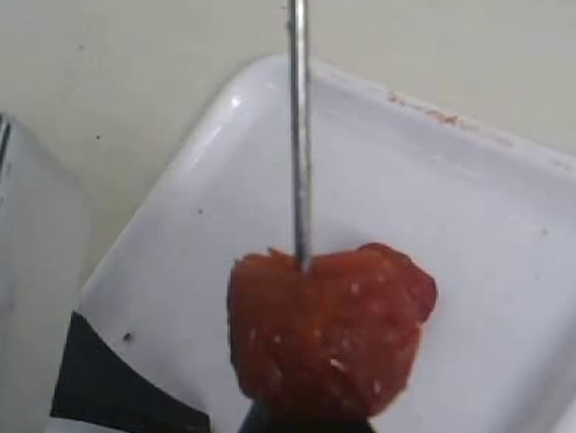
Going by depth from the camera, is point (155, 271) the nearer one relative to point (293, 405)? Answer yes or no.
no
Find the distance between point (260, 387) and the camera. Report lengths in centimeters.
Its depth is about 10cm.
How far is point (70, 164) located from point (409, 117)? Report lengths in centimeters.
Somewhere around 19cm.
